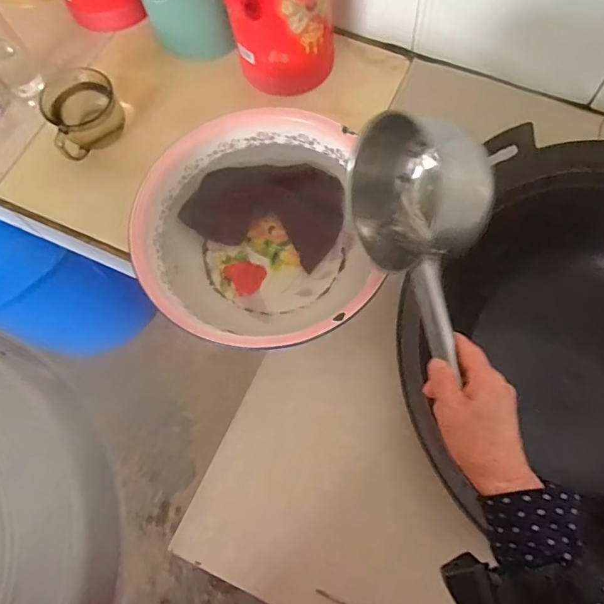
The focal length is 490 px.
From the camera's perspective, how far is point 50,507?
1.588 feet

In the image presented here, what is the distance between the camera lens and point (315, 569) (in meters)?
0.59

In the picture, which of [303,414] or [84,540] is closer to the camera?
[84,540]

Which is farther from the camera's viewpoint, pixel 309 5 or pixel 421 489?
pixel 309 5

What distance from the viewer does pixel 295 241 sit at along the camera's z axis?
0.68 meters

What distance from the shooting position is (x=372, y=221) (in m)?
0.58

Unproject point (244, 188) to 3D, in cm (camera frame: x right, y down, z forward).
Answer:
(-8.0, -16.3, 71.3)

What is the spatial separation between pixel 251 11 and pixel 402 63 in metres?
0.29

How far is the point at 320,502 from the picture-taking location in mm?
614

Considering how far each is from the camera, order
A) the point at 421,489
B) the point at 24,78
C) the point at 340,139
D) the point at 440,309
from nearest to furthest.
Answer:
the point at 440,309 < the point at 421,489 < the point at 340,139 < the point at 24,78

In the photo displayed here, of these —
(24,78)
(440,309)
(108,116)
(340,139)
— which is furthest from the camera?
(24,78)

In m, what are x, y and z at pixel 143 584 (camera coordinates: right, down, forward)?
(-0.393, 0.709, 1.274)

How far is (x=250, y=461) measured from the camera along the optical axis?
24.50 inches

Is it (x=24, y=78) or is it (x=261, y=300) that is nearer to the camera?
(x=261, y=300)

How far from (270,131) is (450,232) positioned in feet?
1.17

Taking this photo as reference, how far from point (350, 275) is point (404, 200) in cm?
13.5

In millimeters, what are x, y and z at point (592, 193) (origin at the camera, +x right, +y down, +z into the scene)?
(443, -165, 715)

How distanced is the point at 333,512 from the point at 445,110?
62.7 centimetres

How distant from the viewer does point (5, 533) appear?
1.523ft

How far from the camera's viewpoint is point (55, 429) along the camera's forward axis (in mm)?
512

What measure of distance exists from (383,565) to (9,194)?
2.571 ft

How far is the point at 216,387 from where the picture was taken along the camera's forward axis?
53.47 inches

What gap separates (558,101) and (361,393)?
574 millimetres
